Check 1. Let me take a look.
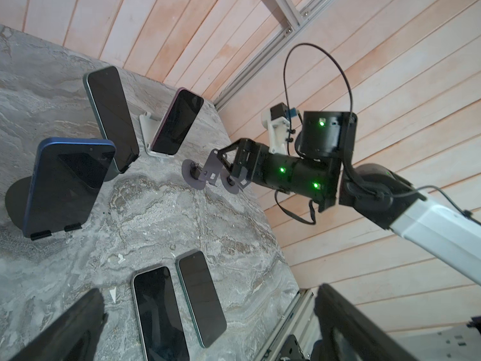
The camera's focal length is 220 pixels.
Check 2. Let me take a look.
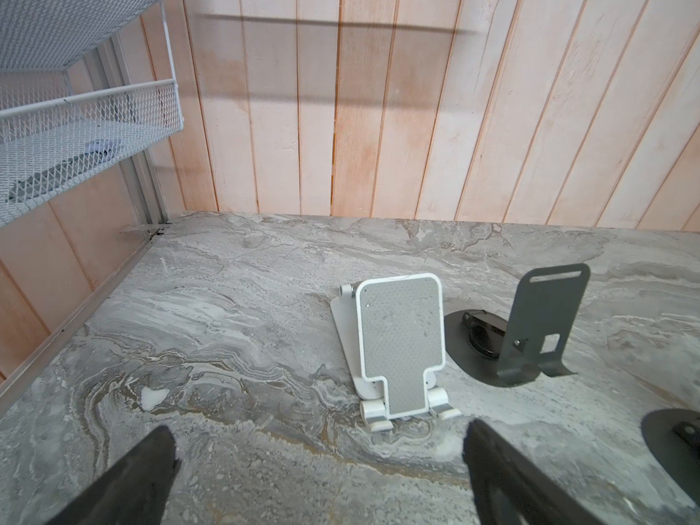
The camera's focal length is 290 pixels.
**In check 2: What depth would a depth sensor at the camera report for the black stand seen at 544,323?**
0.217 metres or so.

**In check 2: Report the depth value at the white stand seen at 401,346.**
Close to 0.214 metres.

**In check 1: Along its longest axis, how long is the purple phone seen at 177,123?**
About 0.147 metres.

